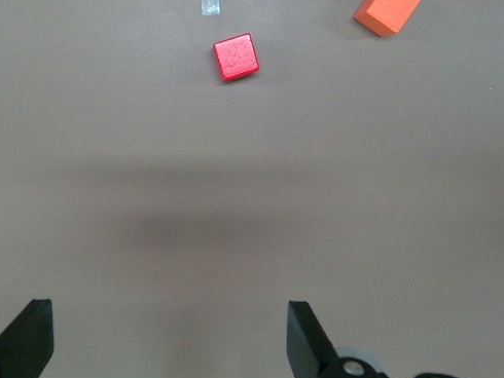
1. If the photo is flipped horizontally, on which side of the lighter orange-red cube at (389, 5) would the red block at (236, 52) appear: left or right?
right
2. Shifting the lighter orange-red cube at (389, 5) which way, right or left in the camera view, would widen the horizontal gap between it and the red block at (236, 52)?
right
